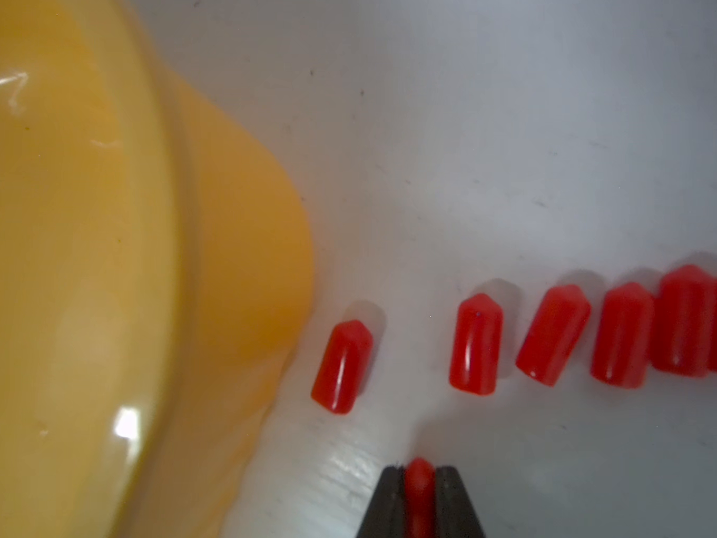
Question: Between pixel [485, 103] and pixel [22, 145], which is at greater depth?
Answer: pixel [22, 145]

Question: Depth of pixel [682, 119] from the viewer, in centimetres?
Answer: 7.9

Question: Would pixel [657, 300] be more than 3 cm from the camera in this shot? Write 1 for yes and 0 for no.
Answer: 1

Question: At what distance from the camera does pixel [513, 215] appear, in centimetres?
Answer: 9.0

